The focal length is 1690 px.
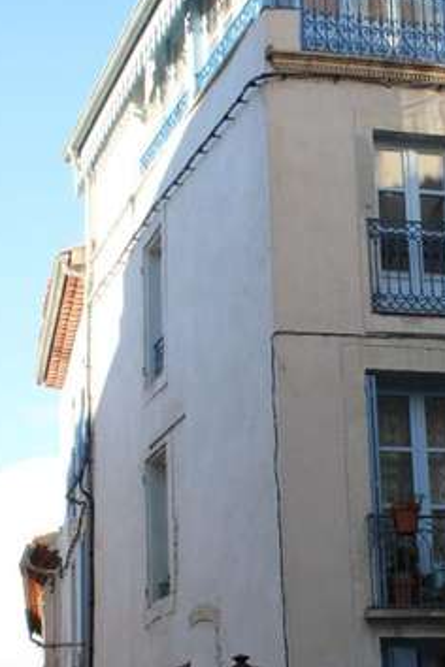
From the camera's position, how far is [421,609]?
14807mm

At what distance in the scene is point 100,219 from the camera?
2242 centimetres

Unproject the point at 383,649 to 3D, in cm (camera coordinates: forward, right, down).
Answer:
(1479, 143, 280)

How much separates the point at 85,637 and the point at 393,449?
24.9ft

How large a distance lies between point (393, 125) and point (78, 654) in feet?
34.8

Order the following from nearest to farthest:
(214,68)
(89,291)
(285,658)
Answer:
(285,658), (214,68), (89,291)

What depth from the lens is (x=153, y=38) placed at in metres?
19.6

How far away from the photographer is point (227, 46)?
693 inches

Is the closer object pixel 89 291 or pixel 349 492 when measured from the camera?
pixel 349 492

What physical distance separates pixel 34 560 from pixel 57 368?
3432 mm

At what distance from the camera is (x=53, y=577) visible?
2958cm

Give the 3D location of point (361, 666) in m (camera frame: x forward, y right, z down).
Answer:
(14.64, 1.21, 2.92)

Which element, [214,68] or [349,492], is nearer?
[349,492]

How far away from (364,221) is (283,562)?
11.5 ft

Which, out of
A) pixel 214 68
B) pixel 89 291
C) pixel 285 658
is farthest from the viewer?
pixel 89 291

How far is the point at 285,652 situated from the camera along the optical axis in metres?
14.5

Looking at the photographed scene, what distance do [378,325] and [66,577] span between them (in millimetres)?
12603

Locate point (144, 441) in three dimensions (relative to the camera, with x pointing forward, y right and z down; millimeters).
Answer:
(19047, -882, 1224)

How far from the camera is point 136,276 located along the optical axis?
20038 mm

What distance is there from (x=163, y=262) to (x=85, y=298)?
3.95m

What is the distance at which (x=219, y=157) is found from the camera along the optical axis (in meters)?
17.4

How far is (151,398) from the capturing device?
18.9m
